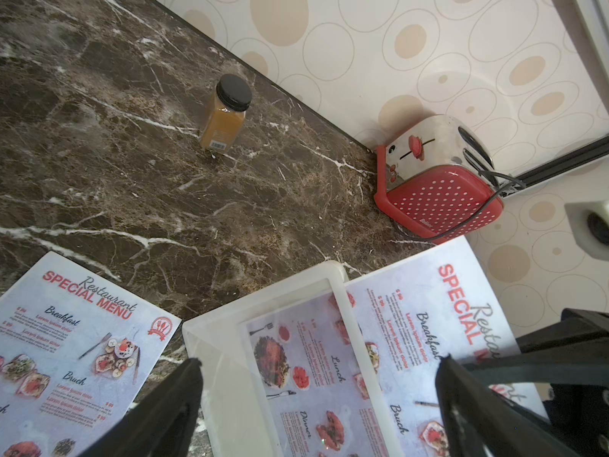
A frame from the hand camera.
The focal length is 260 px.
**Is the whitish menu holder seen at [240, 425] left or right of the gripper, and by how much, in centimetres? No need to be exact.**
left 7

**Shift the hand to face the spice jar seen at [230, 100]: how much over and up or down, in centimetres? No need to be exact.**
left 11, up 8

**Is the whitish menu holder seen at [240, 425] beyond where the jaws end up after a 4.2 cm advance along their pointing direction? Write 1 for yes and 0 for no.**
1

**What's the distance from my viewpoint to the spice jar seen at [230, 100], in centimetres? No need to be exact. Leave out the unit.**
32

